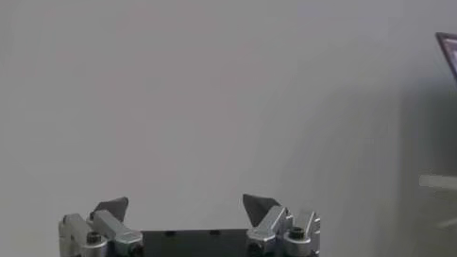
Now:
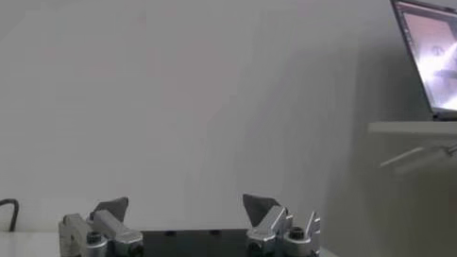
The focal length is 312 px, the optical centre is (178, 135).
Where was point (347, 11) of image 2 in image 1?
[387, 51]
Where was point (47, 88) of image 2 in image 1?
[70, 142]
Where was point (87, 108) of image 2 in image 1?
[110, 162]
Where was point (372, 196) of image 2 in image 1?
[428, 254]
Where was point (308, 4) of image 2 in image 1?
[343, 45]
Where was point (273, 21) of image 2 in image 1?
[305, 65]
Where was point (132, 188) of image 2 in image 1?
hidden
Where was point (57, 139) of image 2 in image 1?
[79, 195]
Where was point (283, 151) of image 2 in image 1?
[321, 205]
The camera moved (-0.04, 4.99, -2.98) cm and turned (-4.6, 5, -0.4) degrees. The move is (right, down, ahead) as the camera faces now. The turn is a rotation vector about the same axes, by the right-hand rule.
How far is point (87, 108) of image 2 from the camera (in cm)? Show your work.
In image 1: (110, 162)
Lens distortion: small
With the camera's turn undone = (110, 162) rotated by (4.6, -5, 0.4) degrees = (81, 137)
Parallax in y = 137 - 108 = 29 px
Pixels from centre = 137 - 135 = 2 px
Depth = (focal length * move down - pixels from centre * move ahead) / parallax = (312 * 4.99 - 2 * (-2.98)) / 29 = (1556.88 - (-5.96)) / 29 = 1562.84 / 29 = 53.9 cm
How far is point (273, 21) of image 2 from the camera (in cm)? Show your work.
In image 1: (305, 65)
Lens distortion: small
With the camera's turn undone = (305, 65) rotated by (4.6, -5, 0.4) degrees = (277, 42)
Parallax in y = 42 - 21 = 21 px
Pixels from centre = 42 - 135 = -93 px
Depth = (focal length * move down - pixels from centre * move ahead) / parallax = (312 * 4.99 - (-93) * (-2.98)) / 21 = (1556.88 - 277.14) / 21 = 1279.74 / 21 = 60.9 cm
